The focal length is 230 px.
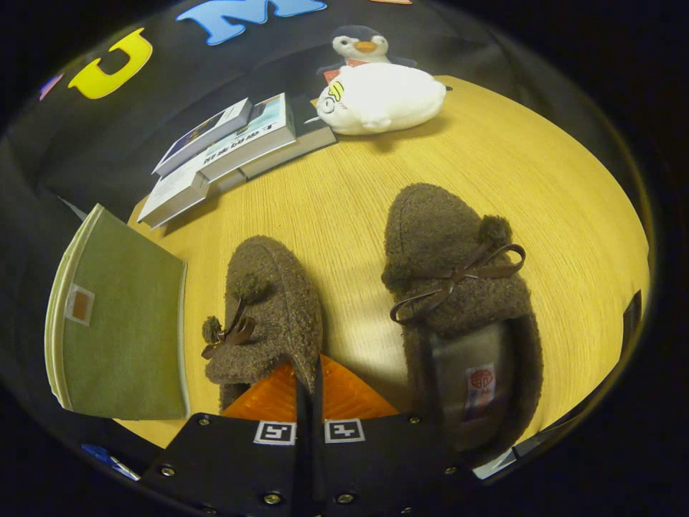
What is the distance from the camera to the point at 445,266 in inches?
4.97

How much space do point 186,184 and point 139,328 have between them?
9.86 inches

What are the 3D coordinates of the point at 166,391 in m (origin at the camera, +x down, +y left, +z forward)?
(0.176, 0.195, 0.168)

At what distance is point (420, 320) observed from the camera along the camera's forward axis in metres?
0.124

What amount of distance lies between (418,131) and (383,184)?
0.138 metres

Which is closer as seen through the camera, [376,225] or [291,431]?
[291,431]

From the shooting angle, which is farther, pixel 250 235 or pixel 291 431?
pixel 250 235

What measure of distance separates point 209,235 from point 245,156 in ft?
0.486

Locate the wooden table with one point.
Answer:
[562, 201]

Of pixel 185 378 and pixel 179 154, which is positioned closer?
pixel 185 378

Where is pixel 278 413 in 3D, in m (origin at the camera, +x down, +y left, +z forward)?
(0.072, 0.024, 0.073)

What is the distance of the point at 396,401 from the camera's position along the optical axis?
0.151m

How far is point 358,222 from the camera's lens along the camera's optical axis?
0.242 m

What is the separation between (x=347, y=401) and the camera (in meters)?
0.085

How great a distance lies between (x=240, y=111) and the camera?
32.4cm

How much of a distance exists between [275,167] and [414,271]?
304 mm

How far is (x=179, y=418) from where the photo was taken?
0.161 metres

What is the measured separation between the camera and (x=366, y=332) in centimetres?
19.0
